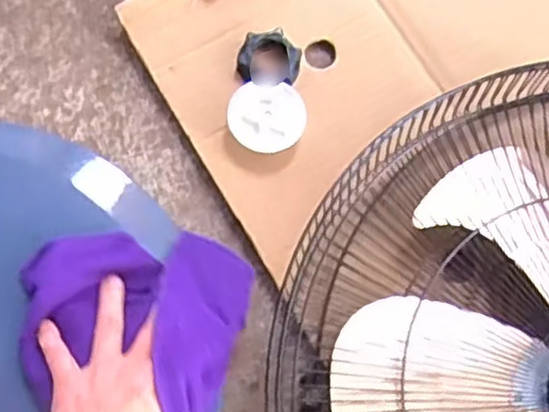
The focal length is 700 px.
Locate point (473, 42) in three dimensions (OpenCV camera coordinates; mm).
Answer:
(178, -146, 633)

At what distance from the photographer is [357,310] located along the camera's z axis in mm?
548

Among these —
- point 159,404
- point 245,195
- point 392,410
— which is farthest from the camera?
point 245,195

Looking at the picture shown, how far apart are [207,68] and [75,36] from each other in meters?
0.126

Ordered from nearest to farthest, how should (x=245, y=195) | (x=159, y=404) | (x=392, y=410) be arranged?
(x=159, y=404) < (x=392, y=410) < (x=245, y=195)

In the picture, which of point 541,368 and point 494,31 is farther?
point 494,31

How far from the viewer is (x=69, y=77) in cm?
60.8

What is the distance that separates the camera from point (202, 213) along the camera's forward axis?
59.3 cm

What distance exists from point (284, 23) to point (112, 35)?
0.508 feet

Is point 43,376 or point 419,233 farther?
point 419,233

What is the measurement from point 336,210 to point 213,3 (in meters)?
0.217

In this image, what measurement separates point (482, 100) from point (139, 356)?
32.9cm

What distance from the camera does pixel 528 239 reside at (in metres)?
0.552

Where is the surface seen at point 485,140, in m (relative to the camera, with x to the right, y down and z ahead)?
(0.170, -0.053, 0.573)

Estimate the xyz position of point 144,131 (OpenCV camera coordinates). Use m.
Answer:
(-0.113, -0.065, 0.603)

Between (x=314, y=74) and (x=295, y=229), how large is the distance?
0.138 m

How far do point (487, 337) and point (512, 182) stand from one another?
0.432ft

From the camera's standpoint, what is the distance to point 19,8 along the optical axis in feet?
2.043

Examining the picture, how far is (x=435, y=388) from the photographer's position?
526mm

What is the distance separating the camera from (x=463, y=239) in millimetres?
551

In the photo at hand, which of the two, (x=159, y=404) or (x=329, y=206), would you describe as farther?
(x=329, y=206)

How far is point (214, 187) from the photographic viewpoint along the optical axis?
23.36 inches

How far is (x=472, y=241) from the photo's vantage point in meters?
0.550
